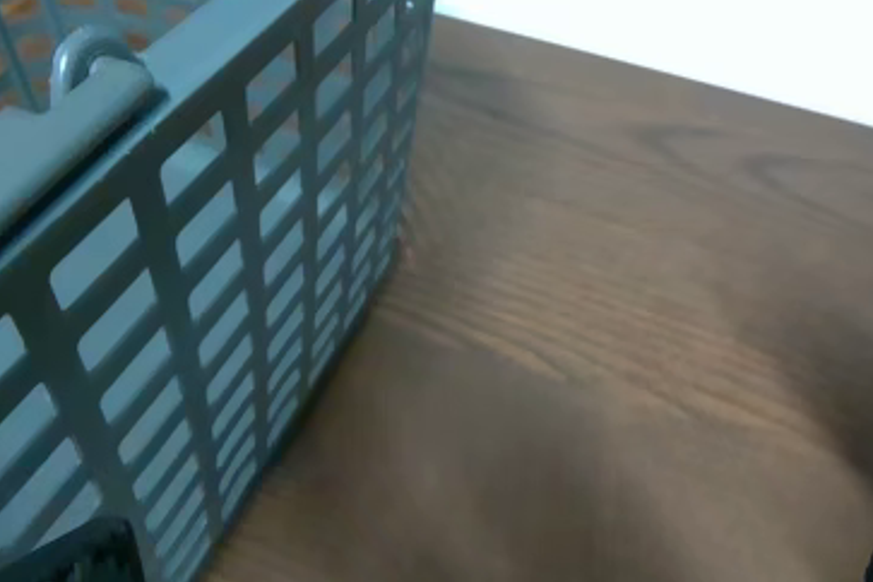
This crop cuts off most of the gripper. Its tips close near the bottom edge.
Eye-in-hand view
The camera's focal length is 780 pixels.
Operator: Estimate the straight-line distance from the gripper tips to the basket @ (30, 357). Report lengths in cm. Format: JSON
Robot: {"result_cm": 10.8}
